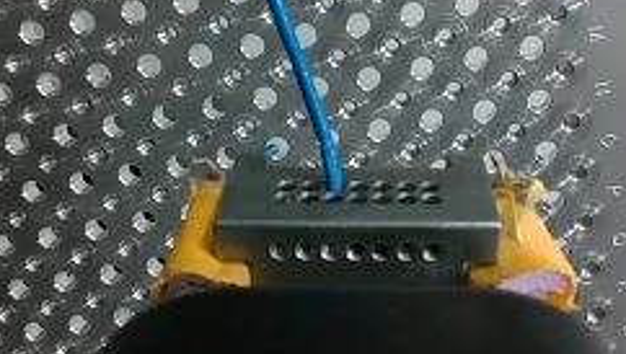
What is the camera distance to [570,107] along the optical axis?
28.3cm

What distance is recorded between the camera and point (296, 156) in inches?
11.88

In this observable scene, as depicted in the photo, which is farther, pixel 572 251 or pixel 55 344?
pixel 55 344

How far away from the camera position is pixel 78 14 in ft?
0.964

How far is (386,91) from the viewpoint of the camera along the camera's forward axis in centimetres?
28.9

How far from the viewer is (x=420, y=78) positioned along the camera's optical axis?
0.286 meters

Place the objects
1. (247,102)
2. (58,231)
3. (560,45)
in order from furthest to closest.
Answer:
(58,231), (247,102), (560,45)

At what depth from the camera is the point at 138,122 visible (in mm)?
305

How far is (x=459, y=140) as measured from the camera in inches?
11.51

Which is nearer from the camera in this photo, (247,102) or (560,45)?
(560,45)

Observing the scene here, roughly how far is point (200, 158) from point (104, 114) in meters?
0.040

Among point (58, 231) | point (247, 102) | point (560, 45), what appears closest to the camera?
point (560, 45)

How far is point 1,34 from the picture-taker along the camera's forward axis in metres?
0.300

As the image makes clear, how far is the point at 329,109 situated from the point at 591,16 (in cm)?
10.1

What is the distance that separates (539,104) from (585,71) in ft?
0.067

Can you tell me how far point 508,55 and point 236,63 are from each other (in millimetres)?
101

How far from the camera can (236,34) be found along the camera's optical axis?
0.949 ft

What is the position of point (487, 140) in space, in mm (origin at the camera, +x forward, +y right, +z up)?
(291, 66, 14)

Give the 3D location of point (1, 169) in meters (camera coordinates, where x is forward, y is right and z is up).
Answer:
(0.318, -0.124, 0.003)

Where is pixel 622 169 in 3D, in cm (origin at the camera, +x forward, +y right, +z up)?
(28.8, 11.7, 0.3)

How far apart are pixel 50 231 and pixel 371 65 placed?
0.487 feet

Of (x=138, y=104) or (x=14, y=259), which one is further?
(x=14, y=259)

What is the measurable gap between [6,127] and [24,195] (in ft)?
0.093
